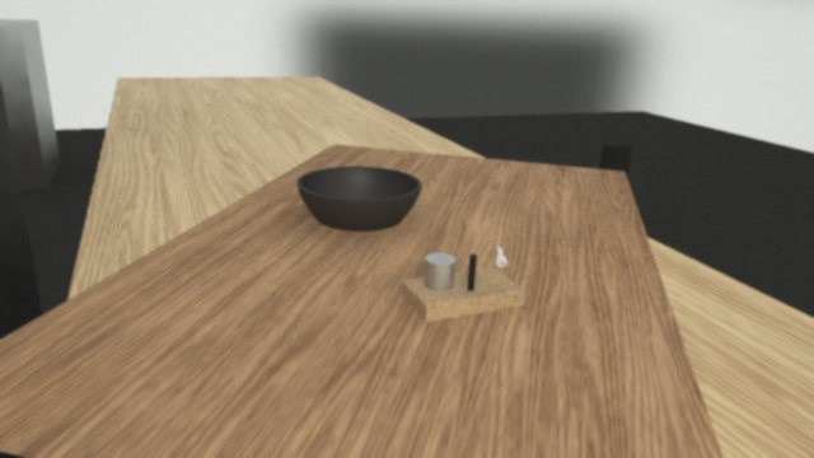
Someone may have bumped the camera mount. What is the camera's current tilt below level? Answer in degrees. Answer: 20 deg
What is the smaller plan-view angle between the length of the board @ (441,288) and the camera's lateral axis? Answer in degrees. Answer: 23 deg
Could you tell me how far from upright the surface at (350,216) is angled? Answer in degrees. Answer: 27 deg
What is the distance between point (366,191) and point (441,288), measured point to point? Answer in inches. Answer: 10 inches
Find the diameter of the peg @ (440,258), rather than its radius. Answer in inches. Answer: 1 inch
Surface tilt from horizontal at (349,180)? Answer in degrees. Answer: 67 deg
